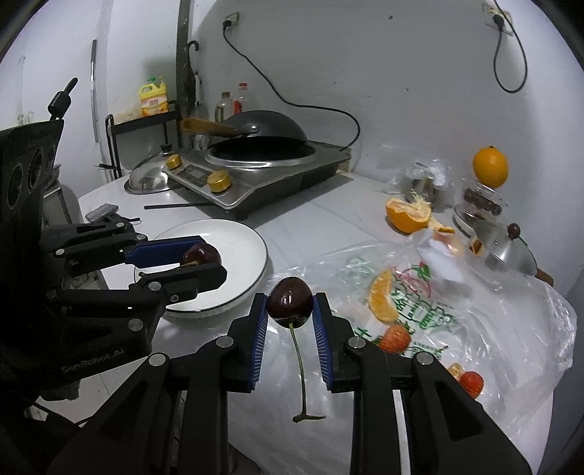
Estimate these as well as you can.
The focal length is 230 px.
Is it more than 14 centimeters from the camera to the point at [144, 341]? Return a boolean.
false
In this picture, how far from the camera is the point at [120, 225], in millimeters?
133 millimeters
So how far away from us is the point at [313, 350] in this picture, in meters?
0.212 meters
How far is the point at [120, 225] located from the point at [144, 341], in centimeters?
10.5 centimeters
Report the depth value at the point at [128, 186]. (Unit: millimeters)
566 millimeters
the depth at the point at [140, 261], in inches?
5.0 inches
